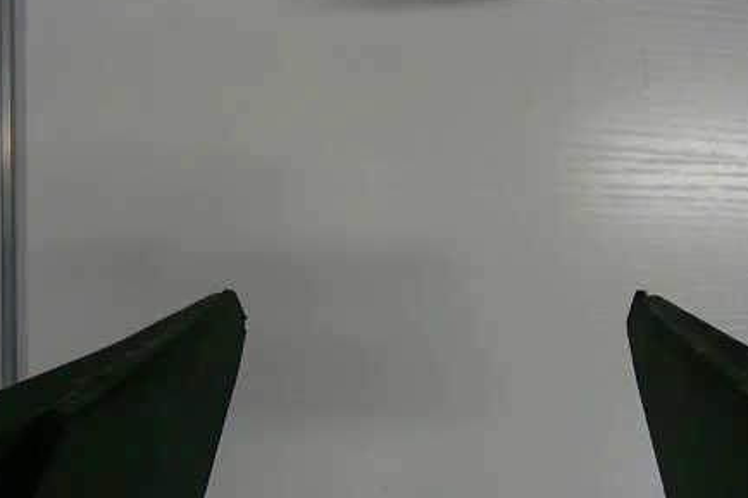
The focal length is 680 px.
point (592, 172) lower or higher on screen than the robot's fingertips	higher
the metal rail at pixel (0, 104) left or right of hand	left
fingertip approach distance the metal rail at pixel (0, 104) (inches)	6.4
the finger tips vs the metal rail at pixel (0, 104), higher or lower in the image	lower
